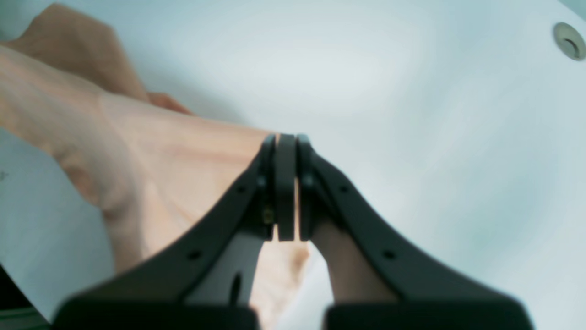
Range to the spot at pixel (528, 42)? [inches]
12.7 in.
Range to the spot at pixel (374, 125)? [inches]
12.5 in.
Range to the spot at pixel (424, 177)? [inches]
11.6 in.
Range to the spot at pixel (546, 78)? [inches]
12.2 in.
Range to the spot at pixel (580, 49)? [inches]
12.4 in.
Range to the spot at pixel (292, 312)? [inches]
10.9 in.
